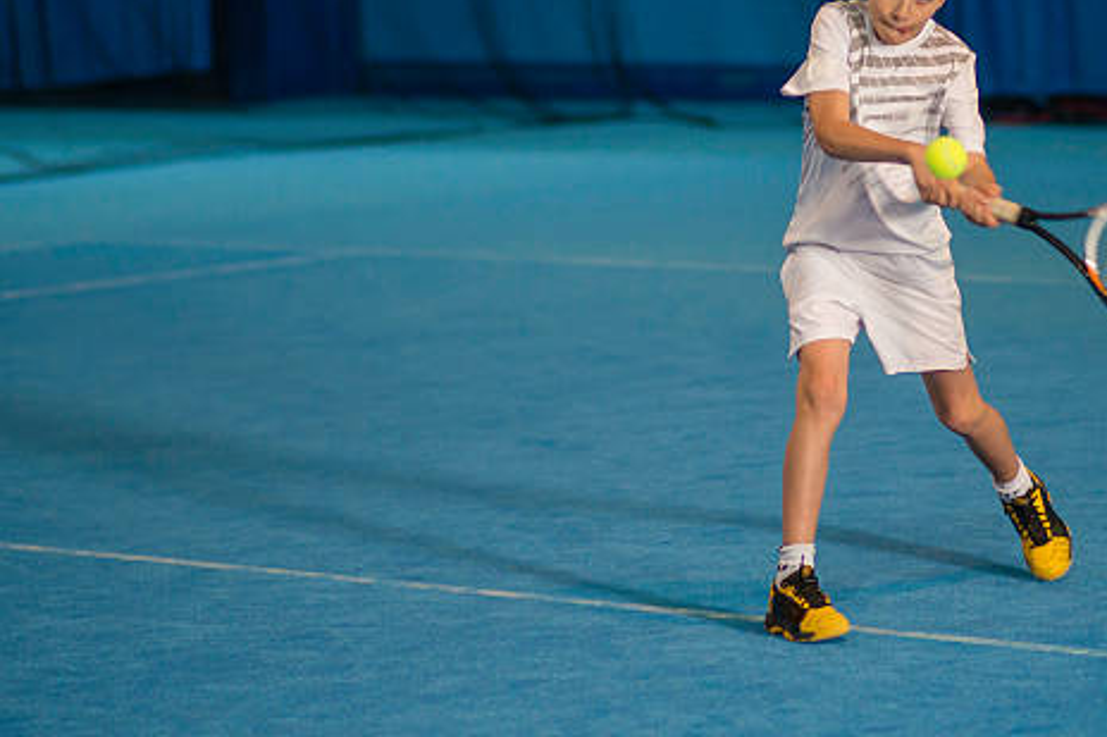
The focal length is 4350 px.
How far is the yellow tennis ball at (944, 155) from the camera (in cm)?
624.6
